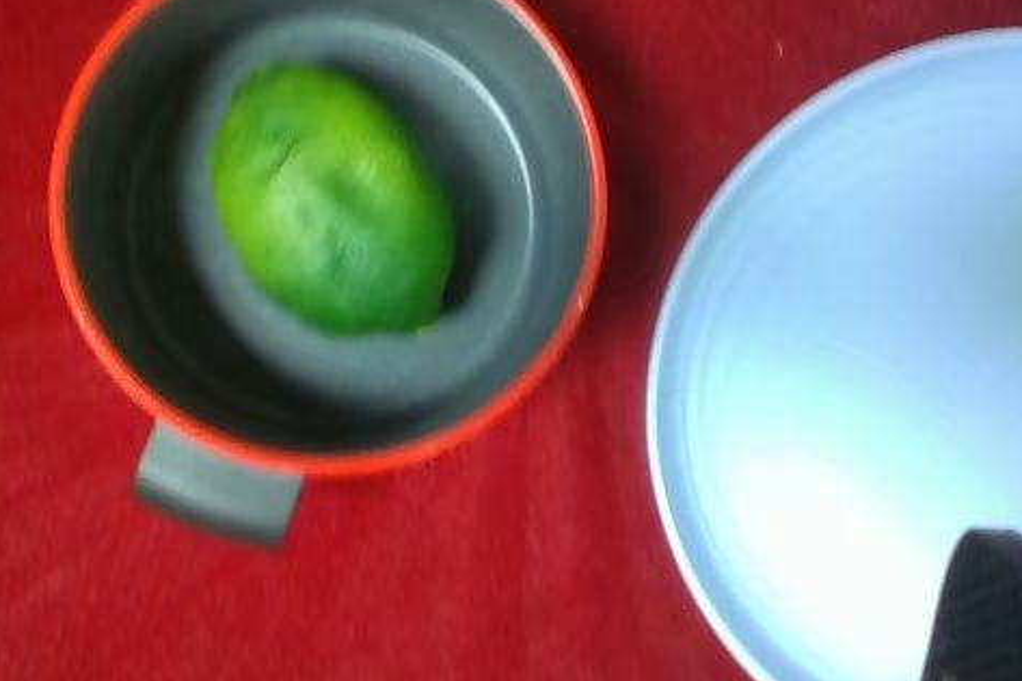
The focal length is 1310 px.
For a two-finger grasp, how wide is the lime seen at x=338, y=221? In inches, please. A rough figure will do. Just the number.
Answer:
2
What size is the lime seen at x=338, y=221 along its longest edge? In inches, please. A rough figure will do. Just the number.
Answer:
3
